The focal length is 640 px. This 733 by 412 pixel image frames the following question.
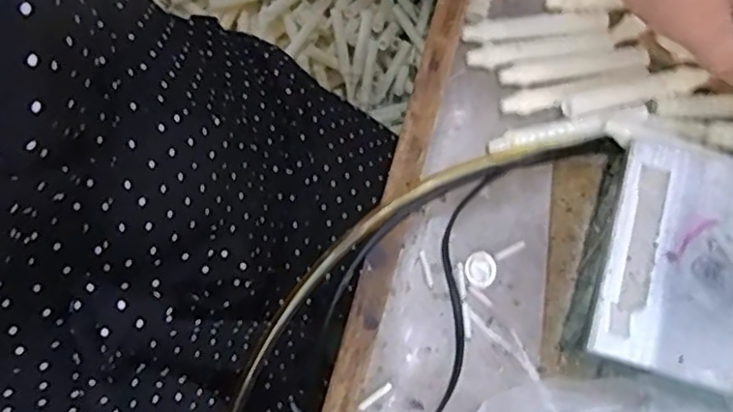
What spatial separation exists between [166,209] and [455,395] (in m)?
0.19

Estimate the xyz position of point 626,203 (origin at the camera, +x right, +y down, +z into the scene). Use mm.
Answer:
(141, -1, 348)

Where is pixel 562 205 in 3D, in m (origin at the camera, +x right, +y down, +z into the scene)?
(0.121, 0.000, 0.396)

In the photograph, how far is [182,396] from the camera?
354 mm

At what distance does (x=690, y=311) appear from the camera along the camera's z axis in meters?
0.33

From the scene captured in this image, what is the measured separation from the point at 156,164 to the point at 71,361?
0.327ft

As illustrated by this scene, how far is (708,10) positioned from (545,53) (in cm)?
11.9

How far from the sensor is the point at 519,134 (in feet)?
1.29

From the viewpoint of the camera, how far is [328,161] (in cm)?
48.4

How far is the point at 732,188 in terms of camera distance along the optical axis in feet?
1.15

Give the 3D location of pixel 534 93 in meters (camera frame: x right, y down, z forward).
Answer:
(0.104, -0.070, 0.399)

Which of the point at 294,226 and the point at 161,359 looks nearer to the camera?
the point at 161,359

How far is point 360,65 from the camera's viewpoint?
0.84m

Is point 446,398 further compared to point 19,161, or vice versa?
point 446,398

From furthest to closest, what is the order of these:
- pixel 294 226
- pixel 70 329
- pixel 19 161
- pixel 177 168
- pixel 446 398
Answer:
pixel 294 226 > pixel 446 398 > pixel 177 168 > pixel 70 329 > pixel 19 161

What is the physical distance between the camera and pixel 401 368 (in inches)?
14.78

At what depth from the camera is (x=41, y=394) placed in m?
0.30

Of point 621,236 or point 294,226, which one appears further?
point 294,226

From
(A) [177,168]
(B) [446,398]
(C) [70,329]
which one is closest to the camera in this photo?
(C) [70,329]

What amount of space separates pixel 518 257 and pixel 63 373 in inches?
10.03

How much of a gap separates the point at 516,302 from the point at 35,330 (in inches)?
10.11

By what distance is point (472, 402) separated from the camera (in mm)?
370

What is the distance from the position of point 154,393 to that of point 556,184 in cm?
26.3
